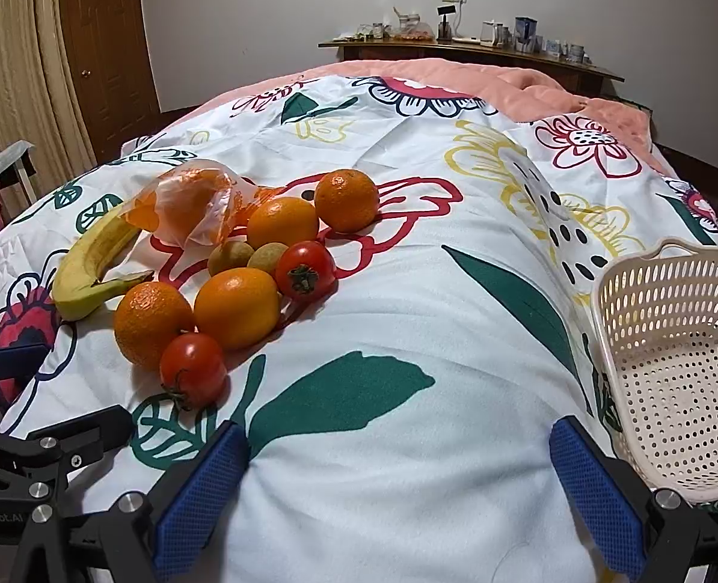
<question>Depth to point column 208, row 342, please. Answer in millimetres. Tell me briefly.</question>
<answer>The range from the camera to point column 208, row 342 is 137 mm.</answer>
<question>Point column 282, row 12 is how far from the camera in millimetres? Tell me briefly.</question>
<answer>Along the camera's viewing axis, point column 282, row 12 is 2358 mm out.</answer>
<question>I need the actual distance from point column 483, row 237 to point column 193, row 214, not the on-screen one. Answer in millimetres. Tell me briefly.</question>
<answer>The 3D distance between point column 483, row 237 and point column 193, row 214 comes to 157 mm.</answer>
